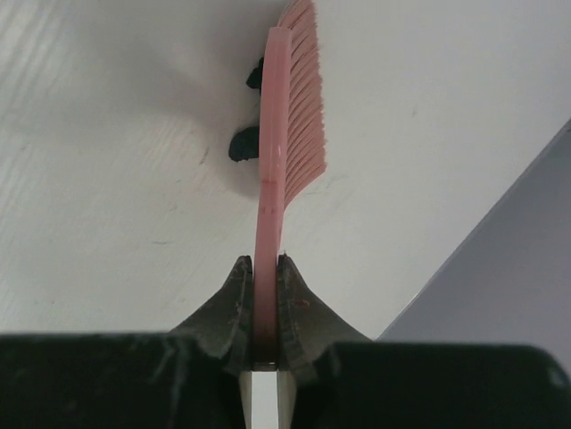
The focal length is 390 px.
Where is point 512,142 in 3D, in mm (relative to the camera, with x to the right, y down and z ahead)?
(208, -66, 360)

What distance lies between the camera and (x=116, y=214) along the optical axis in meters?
0.234

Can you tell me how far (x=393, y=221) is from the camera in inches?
13.66

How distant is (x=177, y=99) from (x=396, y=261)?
0.848 ft

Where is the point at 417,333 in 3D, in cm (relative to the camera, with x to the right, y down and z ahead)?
(15.1, 13.7, 44.6)

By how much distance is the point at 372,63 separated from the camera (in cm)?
25.8

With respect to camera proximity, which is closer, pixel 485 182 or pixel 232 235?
pixel 232 235

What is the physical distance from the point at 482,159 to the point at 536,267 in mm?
153

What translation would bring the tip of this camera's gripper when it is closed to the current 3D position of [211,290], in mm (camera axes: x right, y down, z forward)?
(-51, 40, 149)

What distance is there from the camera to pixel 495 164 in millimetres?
366

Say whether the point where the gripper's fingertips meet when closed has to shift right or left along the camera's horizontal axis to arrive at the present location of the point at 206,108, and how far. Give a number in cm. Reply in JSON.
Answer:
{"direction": "left", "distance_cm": 3.9}

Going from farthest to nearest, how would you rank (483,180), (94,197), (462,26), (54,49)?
(483,180) > (462,26) > (94,197) > (54,49)

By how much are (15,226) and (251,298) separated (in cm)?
18.4

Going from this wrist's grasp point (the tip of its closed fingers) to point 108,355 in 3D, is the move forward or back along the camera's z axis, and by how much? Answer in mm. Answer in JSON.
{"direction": "back", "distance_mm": 116}

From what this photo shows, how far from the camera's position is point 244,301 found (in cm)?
9.6

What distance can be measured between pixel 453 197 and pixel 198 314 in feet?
1.083

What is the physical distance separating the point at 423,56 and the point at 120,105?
0.204 m

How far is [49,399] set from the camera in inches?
1.19

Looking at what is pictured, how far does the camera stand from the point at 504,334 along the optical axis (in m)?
0.413

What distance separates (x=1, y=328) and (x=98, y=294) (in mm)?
62

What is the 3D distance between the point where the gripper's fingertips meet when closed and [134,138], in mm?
121

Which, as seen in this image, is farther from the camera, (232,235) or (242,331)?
(232,235)

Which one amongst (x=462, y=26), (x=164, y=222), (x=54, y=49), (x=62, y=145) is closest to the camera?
(x=54, y=49)

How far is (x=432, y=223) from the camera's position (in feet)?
1.222

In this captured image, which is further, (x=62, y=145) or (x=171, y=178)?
(x=171, y=178)

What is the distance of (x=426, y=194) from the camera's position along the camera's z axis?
34.7 cm

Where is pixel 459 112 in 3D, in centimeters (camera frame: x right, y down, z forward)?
(13.8, -8.2, 31.3)
